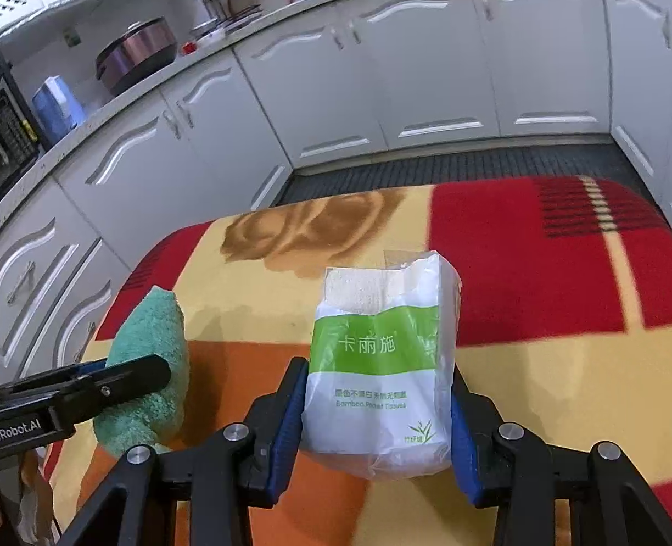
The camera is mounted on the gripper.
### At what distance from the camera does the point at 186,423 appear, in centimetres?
About 20.5 centimetres from the camera.

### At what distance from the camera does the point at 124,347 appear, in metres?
That's 0.171 metres.

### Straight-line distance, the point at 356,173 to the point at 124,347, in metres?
I get 1.340 metres.

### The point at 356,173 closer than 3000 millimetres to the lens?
Yes.

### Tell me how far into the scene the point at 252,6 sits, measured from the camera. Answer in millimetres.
1334 millimetres from the camera.

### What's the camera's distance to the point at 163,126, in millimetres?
Somewhere near 858 millimetres.

